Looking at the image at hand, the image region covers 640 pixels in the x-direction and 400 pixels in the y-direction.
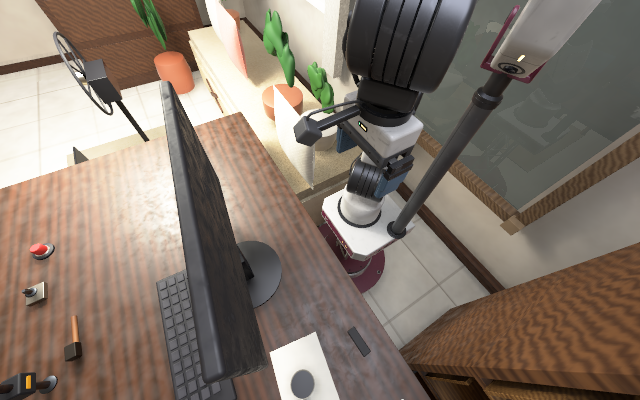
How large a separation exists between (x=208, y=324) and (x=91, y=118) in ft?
10.358

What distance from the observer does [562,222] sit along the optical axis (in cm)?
118.2

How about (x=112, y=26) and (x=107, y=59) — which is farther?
(x=107, y=59)

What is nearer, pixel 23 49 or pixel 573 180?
pixel 573 180

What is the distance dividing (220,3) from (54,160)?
1959 millimetres

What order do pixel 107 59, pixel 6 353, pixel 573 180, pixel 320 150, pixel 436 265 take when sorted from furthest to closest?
pixel 107 59
pixel 436 265
pixel 320 150
pixel 573 180
pixel 6 353

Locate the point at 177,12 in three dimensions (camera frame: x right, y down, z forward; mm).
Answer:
(-1421, -1870, 2470)

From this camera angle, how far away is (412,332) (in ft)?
5.069

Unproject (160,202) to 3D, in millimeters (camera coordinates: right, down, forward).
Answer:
(-701, 11, 1089)

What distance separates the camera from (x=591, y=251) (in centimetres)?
113.0

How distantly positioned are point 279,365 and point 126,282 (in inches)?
24.84

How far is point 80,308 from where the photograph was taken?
33.51 inches

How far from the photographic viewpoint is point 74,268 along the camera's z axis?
3.025 feet

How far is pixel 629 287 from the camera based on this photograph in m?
0.530

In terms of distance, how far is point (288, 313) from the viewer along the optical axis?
2.854ft

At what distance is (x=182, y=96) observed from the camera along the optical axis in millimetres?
2694

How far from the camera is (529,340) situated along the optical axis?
23.57 inches

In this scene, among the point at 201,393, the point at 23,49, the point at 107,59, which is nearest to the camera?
the point at 201,393

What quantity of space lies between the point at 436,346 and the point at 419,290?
25.90 inches

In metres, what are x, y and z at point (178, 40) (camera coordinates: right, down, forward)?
(-1.510, -1.702, 2.643)

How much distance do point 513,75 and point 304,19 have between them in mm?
2420

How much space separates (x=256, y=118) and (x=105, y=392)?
60.81 inches

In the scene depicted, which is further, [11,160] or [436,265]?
[11,160]
